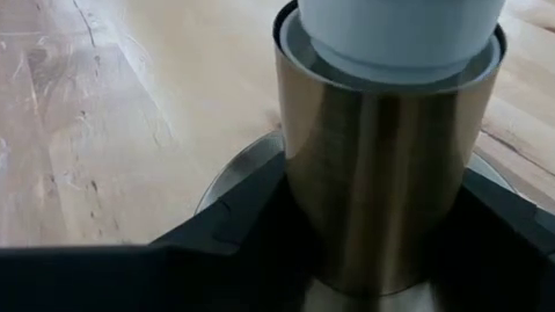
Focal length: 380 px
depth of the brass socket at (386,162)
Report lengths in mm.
65 mm.

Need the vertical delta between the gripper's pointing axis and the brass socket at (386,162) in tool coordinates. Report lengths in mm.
24 mm up.

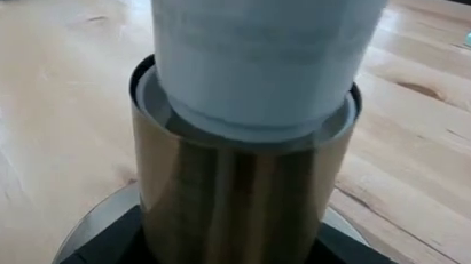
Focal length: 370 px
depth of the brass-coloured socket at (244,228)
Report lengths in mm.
63 mm.

